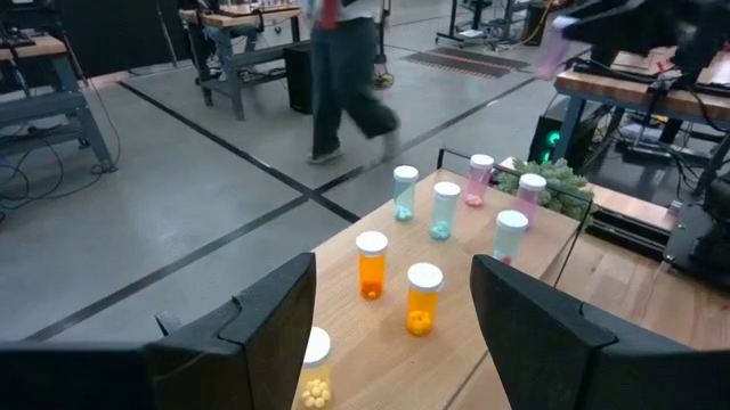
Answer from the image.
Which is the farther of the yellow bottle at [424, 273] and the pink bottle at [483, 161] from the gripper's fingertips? The pink bottle
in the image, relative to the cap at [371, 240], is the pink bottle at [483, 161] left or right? Right
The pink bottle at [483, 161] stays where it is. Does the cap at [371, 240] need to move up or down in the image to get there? Up
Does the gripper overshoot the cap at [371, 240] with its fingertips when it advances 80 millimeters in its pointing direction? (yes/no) No
